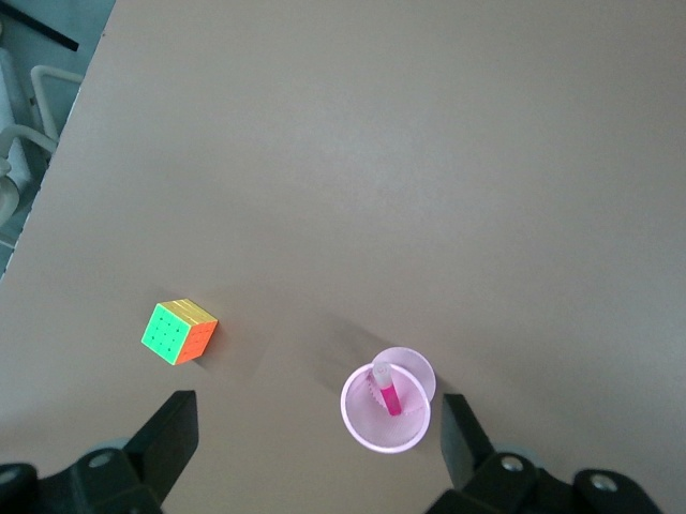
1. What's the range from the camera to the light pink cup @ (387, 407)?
47.6 centimetres
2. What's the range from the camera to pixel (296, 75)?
53.5 centimetres
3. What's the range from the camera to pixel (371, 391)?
50.5 centimetres
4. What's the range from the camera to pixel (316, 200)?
53.0 centimetres
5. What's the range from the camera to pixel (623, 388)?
43.2 centimetres
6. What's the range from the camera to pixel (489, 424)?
47.3 centimetres
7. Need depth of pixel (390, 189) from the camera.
50.2 centimetres
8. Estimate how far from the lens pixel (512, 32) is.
45.7 centimetres
